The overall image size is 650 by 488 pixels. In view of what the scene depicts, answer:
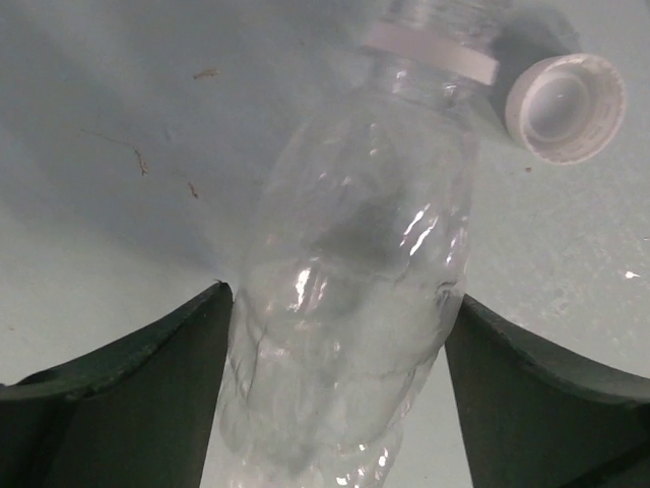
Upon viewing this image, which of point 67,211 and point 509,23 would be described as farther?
point 67,211

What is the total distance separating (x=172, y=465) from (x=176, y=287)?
0.08m

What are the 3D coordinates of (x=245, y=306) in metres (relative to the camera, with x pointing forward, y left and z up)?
(0.148, 0.027, -0.021)

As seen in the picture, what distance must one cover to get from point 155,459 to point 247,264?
0.08 m

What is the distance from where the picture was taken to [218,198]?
5.87 inches

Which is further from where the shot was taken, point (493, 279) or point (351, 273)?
point (493, 279)

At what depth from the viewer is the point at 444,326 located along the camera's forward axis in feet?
0.46

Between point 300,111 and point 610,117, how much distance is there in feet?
0.31

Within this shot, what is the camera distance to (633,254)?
0.507ft

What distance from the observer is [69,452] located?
0.06m

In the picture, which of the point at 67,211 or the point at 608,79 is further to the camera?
the point at 67,211

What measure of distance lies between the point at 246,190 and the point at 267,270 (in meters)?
0.03

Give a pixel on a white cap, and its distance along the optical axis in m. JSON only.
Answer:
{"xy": [566, 107], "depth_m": 0.132}

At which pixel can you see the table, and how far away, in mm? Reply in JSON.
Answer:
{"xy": [61, 153], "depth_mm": 144}

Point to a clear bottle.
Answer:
(355,214)

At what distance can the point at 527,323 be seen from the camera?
0.17 metres

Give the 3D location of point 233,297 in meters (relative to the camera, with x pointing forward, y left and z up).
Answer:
(0.162, 0.034, -0.020)

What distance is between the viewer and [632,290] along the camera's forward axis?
0.16 meters

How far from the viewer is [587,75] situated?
12.5 centimetres

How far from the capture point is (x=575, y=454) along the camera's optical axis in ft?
0.21
